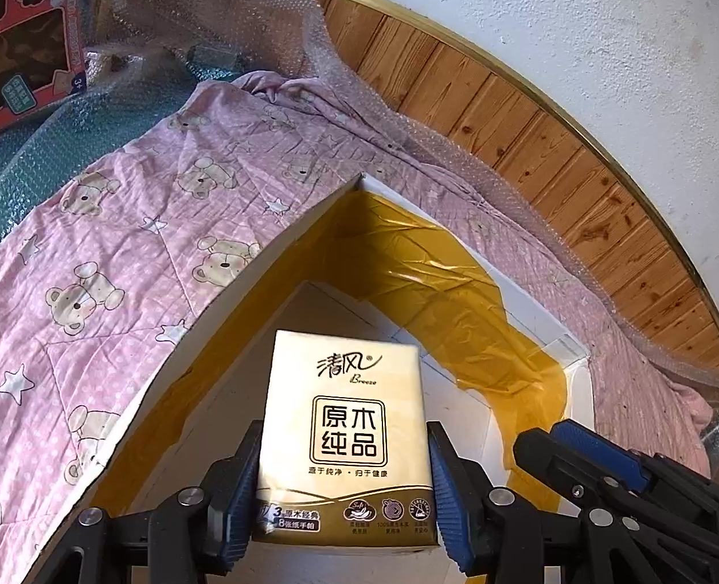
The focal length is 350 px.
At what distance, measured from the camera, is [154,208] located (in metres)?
0.288

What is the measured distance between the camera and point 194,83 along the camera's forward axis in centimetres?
44.5

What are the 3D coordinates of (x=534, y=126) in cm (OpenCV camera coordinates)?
(27.9, -27.4, 47.3)

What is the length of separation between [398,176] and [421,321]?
0.302 m

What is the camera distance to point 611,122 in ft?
1.364

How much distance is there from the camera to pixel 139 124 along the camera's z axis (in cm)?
35.4

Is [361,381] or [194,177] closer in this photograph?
[361,381]

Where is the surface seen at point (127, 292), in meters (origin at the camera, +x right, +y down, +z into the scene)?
(-0.179, -0.005, 0.231)

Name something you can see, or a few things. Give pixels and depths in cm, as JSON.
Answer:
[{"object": "beige tissue pack", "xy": [346, 431], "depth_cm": 9.8}]

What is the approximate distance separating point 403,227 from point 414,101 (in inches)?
15.38

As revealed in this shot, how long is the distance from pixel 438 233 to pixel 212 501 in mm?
206

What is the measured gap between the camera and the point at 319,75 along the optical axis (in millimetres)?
479

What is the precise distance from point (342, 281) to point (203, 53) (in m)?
0.490

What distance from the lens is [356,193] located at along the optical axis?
0.233 meters

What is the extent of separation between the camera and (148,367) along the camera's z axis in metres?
0.209

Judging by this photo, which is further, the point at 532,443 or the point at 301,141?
the point at 301,141

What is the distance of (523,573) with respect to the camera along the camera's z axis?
0.046 meters
